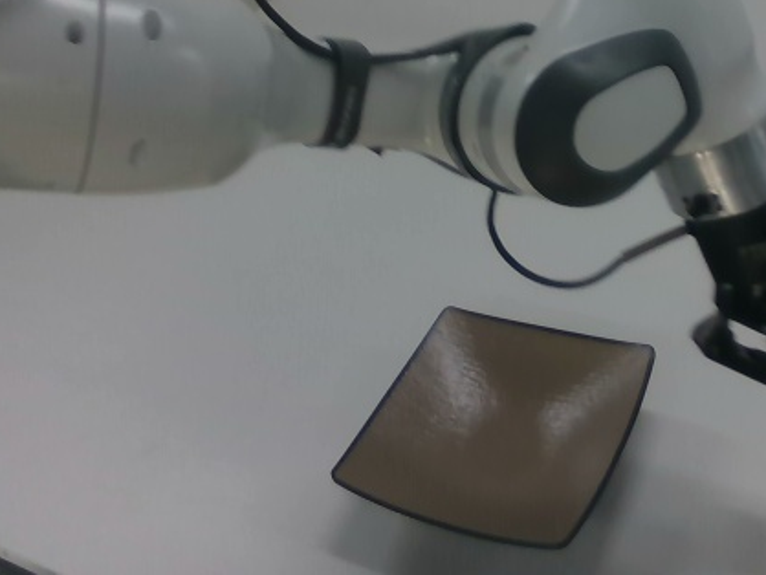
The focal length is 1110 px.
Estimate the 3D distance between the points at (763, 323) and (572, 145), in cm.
22.0
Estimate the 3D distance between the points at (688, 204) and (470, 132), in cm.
14.1
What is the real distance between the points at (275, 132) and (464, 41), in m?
0.14
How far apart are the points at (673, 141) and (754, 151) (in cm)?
5.9
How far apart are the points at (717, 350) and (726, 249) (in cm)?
7.5
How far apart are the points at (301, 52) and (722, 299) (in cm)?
31.5
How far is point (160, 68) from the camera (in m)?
0.48
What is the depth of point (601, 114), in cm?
58.3
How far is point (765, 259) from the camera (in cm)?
67.2
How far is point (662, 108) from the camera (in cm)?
59.6
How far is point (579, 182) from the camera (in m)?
0.59
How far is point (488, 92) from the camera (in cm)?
61.7
